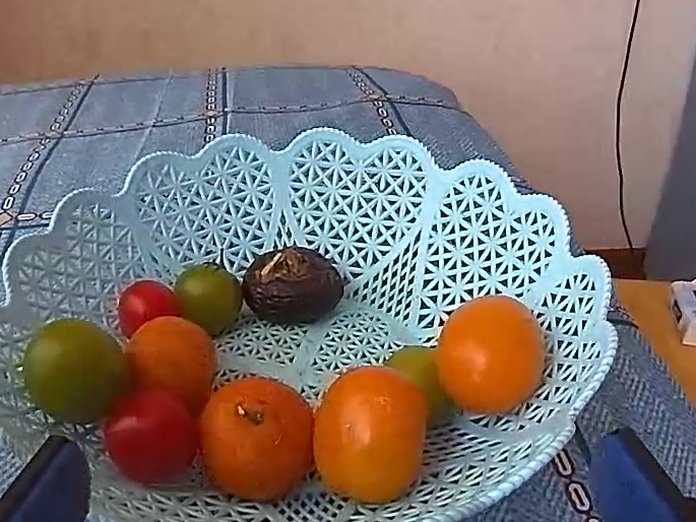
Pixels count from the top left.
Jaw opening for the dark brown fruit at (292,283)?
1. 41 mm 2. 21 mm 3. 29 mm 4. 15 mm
1. 41 mm

